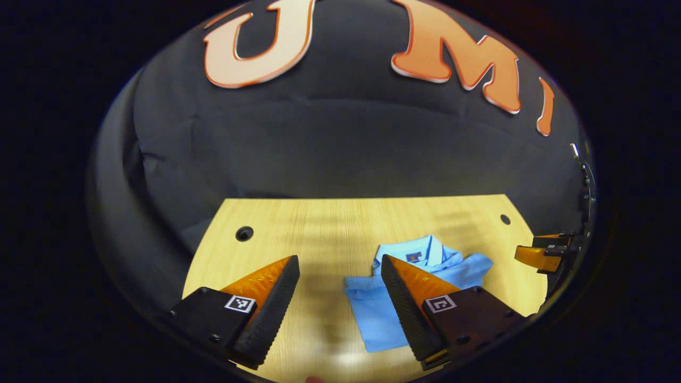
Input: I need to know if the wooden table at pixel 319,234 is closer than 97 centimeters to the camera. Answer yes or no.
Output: Yes.
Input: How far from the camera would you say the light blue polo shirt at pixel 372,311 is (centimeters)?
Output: 25.1 centimeters.
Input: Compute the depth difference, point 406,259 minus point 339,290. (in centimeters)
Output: 5.2 centimeters.
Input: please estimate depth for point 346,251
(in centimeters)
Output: 37.5 centimeters.
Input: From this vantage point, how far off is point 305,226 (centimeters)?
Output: 43.9 centimeters.
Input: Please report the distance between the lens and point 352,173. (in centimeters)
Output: 45.5 centimeters.
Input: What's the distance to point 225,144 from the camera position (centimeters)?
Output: 37.6 centimeters.
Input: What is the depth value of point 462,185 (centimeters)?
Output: 48.6 centimeters.
